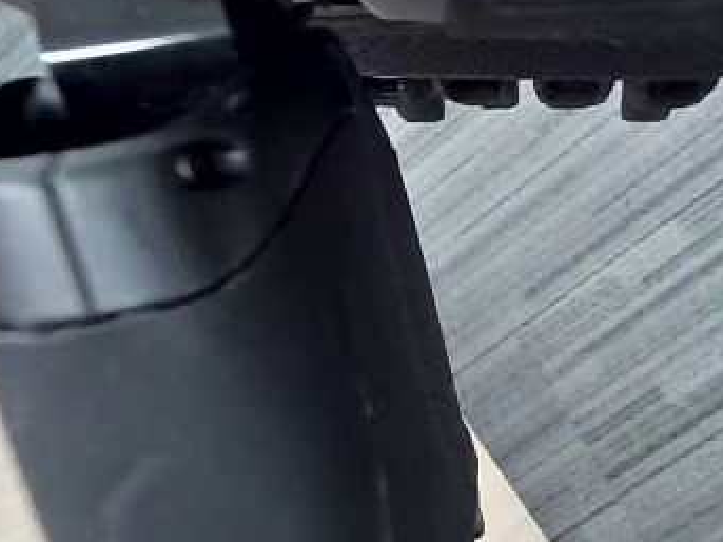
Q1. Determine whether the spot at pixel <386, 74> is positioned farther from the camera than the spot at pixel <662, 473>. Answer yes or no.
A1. no

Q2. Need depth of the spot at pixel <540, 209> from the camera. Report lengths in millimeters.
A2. about 651 millimetres

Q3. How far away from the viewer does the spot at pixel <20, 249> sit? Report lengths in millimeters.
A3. about 50 millimetres

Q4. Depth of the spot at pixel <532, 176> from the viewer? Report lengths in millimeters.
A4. about 658 millimetres

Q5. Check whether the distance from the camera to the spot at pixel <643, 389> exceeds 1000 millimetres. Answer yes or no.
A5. no

